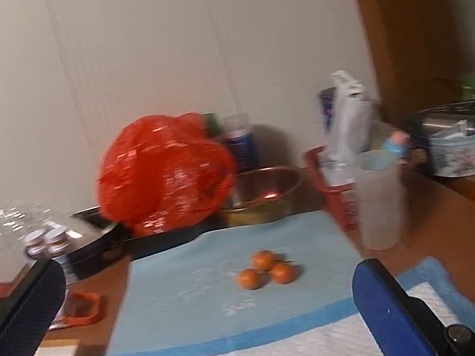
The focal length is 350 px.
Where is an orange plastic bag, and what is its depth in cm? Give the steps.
Location: (167, 177)
Edge pixels: (98, 187), (231, 156)
Apparent size = √((231 - 98)² + (187 - 156)²) = 137 px
Real size ≈ 27.0 cm
Depth = focal length · real size / apparent size = 350 · 27.0 / 137 = 69.0 cm
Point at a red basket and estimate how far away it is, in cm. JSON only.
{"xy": [340, 197], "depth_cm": 53.2}
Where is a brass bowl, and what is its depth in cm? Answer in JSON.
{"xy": [278, 182], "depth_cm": 72.9}
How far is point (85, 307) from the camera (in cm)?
55.0
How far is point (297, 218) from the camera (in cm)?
64.4
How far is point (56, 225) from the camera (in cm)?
76.1
